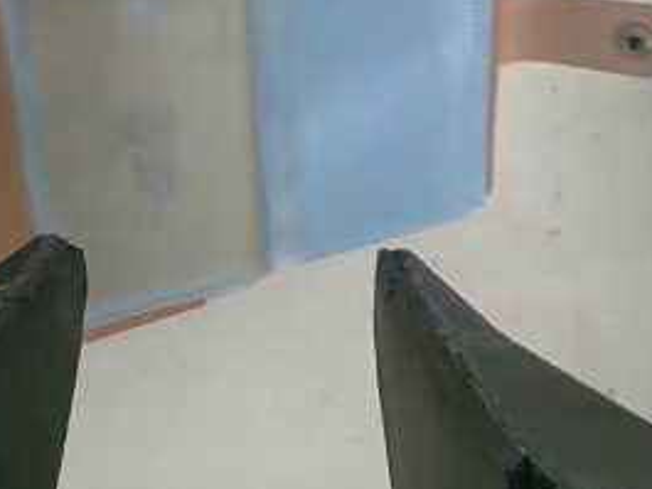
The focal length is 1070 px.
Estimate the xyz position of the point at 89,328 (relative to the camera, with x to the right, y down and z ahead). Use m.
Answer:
(-0.061, 0.021, 0.274)

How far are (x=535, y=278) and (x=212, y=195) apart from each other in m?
0.14

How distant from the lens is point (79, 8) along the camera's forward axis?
0.23m

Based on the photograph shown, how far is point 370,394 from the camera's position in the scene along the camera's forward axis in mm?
349

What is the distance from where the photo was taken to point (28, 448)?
0.12 meters

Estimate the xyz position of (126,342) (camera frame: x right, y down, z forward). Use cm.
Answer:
(-5.4, 2.6, 28.7)

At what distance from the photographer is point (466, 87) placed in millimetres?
298

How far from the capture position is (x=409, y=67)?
0.933 ft

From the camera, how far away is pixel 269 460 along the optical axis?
336 millimetres

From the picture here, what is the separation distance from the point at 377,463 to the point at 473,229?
8.5 centimetres

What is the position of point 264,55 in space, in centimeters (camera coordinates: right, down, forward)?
(-1.6, -4.8, 26.3)

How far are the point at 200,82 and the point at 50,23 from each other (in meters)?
0.04

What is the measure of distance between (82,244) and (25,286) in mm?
143

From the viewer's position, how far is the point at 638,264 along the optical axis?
402 mm

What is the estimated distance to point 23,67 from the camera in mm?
235

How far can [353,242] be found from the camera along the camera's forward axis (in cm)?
30.3
